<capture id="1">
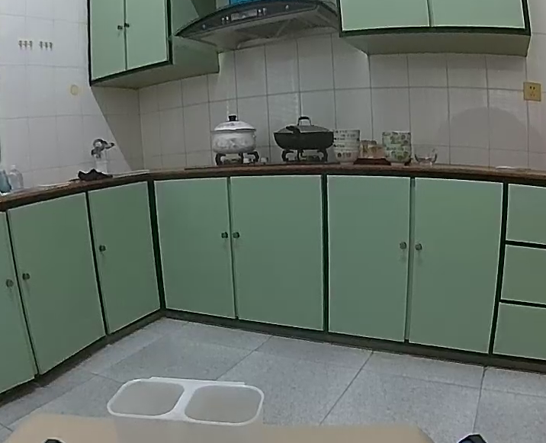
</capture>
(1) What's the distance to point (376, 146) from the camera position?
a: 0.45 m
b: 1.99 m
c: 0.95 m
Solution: b
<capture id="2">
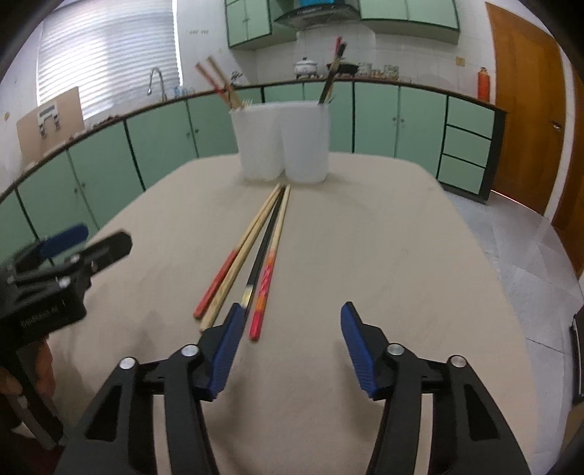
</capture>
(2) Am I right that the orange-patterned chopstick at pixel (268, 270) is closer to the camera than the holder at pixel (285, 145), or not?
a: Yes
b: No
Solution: a
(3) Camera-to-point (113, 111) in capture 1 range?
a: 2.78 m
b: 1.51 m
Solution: a
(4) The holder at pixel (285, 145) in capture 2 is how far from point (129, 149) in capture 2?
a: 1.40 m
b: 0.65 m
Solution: a
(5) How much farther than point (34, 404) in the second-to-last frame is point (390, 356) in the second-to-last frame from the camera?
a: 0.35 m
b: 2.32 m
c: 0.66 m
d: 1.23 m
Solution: a
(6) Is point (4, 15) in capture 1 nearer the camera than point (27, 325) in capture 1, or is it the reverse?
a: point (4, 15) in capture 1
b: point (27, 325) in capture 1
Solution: b
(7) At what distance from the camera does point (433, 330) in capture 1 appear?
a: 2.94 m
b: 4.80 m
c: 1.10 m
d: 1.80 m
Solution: d
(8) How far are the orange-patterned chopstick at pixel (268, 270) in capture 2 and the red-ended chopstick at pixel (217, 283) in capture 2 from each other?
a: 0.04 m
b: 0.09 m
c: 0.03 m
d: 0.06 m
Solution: a
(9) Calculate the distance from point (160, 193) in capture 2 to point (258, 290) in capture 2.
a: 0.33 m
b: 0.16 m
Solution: a
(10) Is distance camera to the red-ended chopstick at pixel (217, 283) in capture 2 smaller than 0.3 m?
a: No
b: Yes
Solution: b
